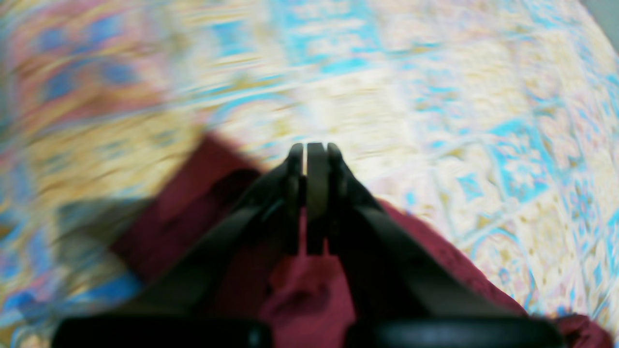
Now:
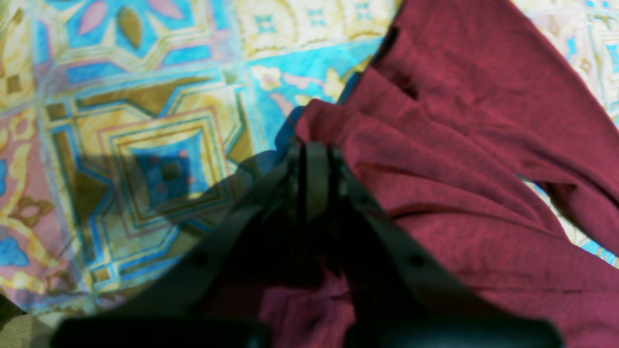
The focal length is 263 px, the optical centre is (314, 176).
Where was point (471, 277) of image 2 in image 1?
out of view
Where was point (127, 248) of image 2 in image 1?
out of view
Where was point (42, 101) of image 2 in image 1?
out of view
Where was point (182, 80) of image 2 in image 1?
out of view
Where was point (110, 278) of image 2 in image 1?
out of view
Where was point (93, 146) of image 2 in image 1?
out of view
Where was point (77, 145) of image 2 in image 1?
out of view
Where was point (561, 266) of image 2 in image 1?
out of view
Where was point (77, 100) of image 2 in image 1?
out of view
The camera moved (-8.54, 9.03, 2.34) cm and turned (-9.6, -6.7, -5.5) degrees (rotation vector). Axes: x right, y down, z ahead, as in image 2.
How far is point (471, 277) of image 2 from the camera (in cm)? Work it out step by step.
Match in image 1: out of view, so can't triangulate
Estimated depth: about 14.9 cm
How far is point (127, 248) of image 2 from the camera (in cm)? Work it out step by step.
Match in image 1: out of view, so can't triangulate
Estimated depth: about 12.2 cm
